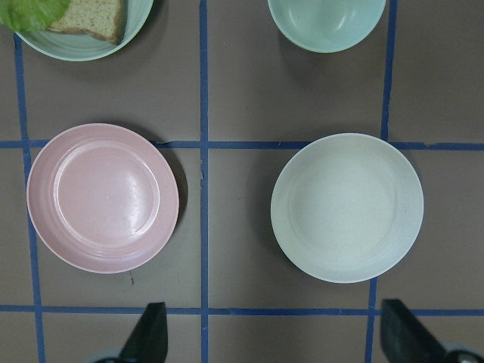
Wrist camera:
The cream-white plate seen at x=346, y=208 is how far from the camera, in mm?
484 mm
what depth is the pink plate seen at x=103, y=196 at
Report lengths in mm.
489 mm
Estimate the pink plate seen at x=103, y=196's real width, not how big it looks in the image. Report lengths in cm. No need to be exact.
21 cm
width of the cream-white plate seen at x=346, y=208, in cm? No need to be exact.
20 cm
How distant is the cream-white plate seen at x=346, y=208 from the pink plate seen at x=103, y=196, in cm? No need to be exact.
34 cm
